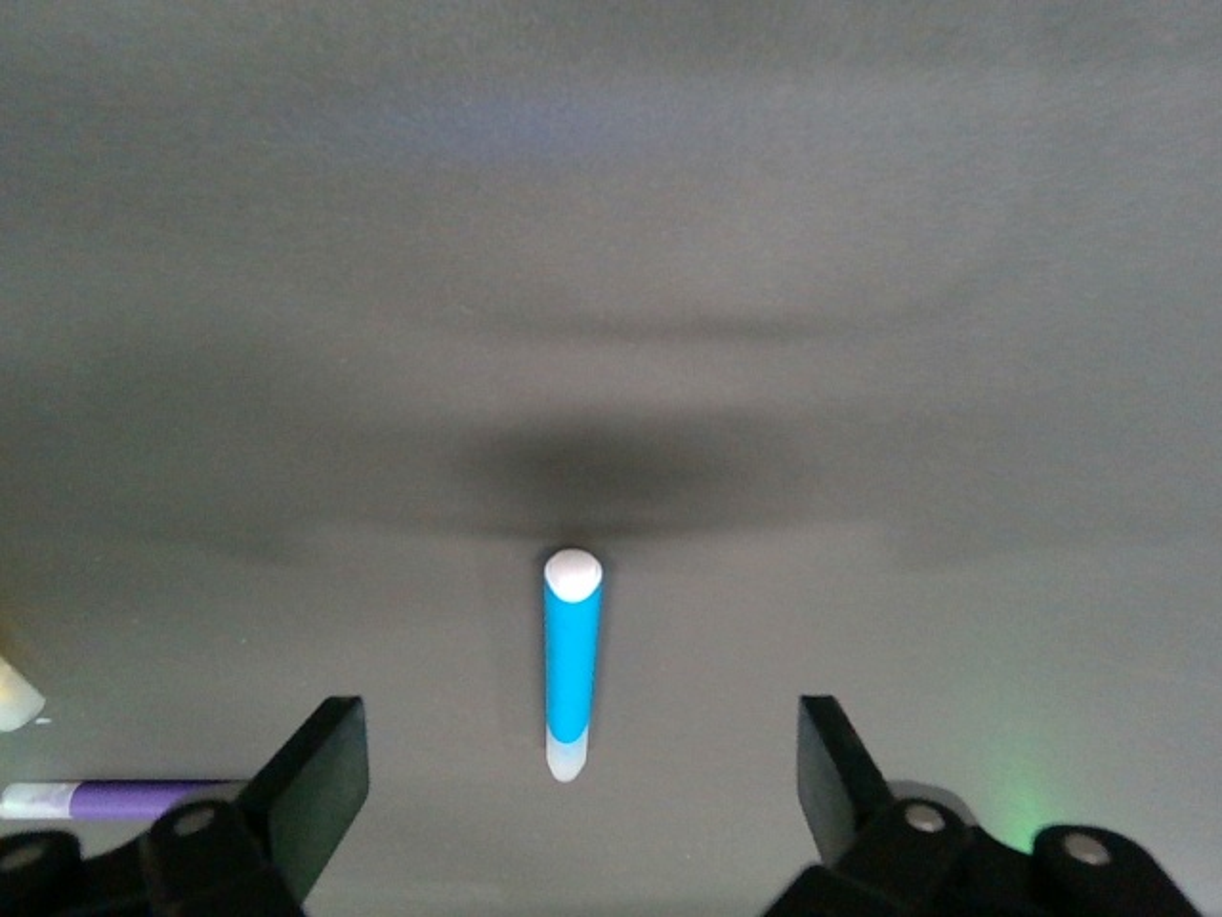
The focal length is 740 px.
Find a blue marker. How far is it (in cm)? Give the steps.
Position in the image: (571, 663)
Opposite edges: (545, 665), (596, 665)
Apparent size = 596 - 545 = 51 px
Physical size: about 1.6 cm
Depth = focal length * physical size / apparent size = 740 * 1.6 / 51 = 23.2 cm
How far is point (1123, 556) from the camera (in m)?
0.20
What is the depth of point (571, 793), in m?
0.33
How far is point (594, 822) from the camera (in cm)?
35.0
